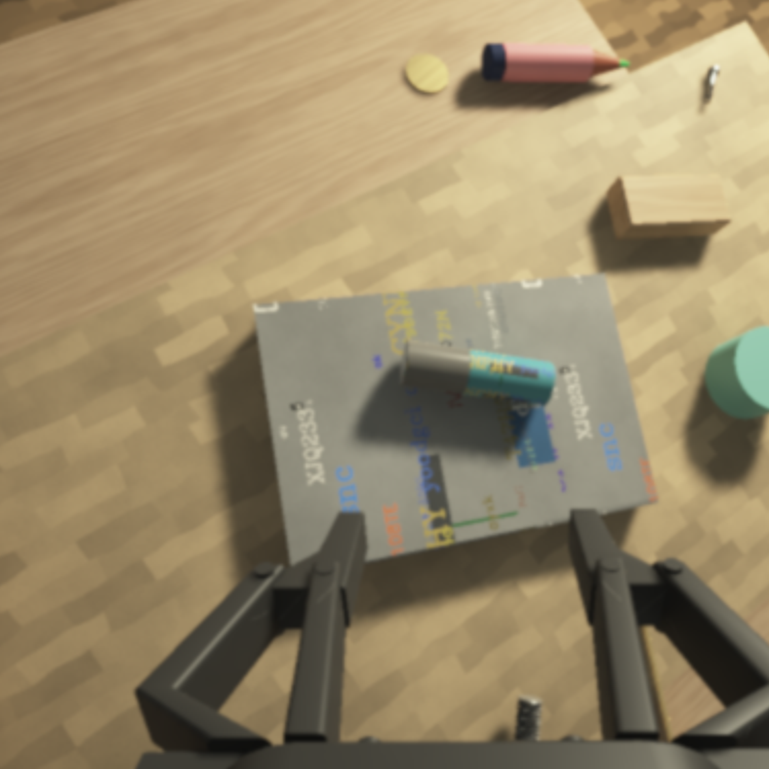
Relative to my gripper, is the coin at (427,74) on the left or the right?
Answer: left
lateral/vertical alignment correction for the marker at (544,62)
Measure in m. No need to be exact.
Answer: right: 0.04; up: 0.14
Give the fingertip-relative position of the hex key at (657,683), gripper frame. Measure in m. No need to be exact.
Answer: right: 0.10; down: 0.15; forward: 0.07
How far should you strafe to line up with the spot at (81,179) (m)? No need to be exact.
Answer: left: 0.18
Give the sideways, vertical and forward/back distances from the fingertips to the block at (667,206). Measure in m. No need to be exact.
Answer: right: 0.11; up: 0.07; forward: 0.22
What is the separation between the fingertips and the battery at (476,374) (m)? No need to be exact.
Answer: 0.11
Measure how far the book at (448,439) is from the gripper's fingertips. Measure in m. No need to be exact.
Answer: 0.11
